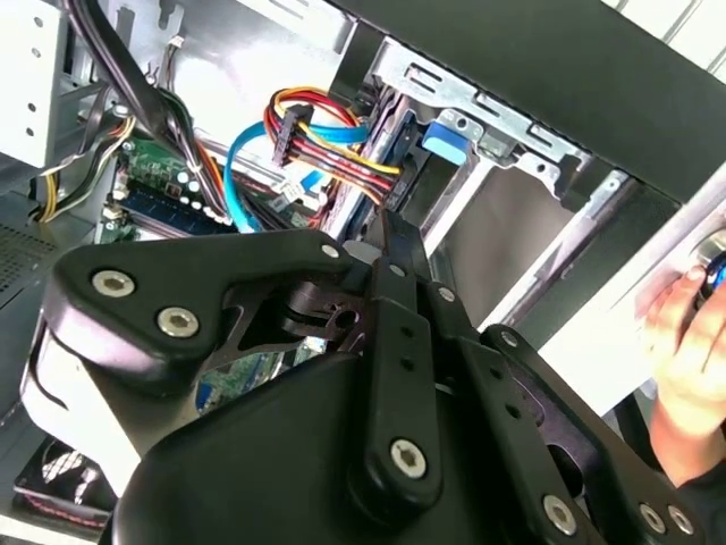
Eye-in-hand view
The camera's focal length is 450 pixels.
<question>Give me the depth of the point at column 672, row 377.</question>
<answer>Approx. 38.9 cm.</answer>
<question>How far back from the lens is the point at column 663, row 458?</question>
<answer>Approx. 55.2 cm.</answer>
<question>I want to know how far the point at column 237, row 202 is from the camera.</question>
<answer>Approx. 16.1 cm.</answer>
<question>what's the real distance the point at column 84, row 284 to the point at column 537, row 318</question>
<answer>Approx. 16.9 cm.</answer>
